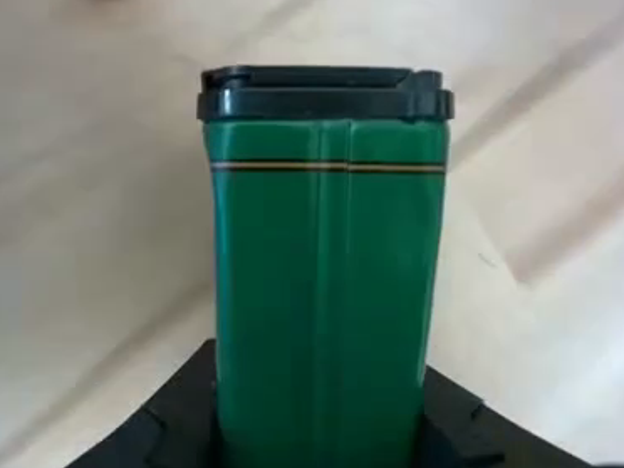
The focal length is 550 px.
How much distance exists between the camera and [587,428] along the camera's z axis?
17.8cm

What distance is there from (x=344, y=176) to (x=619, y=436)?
0.551ft

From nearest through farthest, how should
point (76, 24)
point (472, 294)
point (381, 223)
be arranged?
point (381, 223) → point (76, 24) → point (472, 294)

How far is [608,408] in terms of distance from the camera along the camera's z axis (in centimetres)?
17.9

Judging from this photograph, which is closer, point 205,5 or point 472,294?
point 205,5

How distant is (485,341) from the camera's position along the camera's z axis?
162 mm

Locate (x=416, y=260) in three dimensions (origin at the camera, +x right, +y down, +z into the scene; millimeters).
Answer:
(12, 3, 65)

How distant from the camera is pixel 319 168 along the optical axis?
0.202ft

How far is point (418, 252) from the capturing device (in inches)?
2.55

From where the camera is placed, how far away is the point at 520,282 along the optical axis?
0.16 metres

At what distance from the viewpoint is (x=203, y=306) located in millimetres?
135

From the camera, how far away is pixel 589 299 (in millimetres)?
169

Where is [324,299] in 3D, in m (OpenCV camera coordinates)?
(0.001, 0.008, 0.064)

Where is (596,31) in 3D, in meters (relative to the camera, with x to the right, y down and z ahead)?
(0.073, -0.053, 0.155)

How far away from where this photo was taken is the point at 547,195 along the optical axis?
159 millimetres

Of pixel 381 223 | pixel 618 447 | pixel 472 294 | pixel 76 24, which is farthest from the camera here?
pixel 618 447

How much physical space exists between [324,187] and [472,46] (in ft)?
0.33

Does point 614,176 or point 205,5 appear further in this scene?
point 614,176

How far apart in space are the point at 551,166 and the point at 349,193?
0.11 metres

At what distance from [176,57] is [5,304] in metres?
0.07

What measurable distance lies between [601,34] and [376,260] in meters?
0.13

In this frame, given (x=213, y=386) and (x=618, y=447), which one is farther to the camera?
(x=618, y=447)
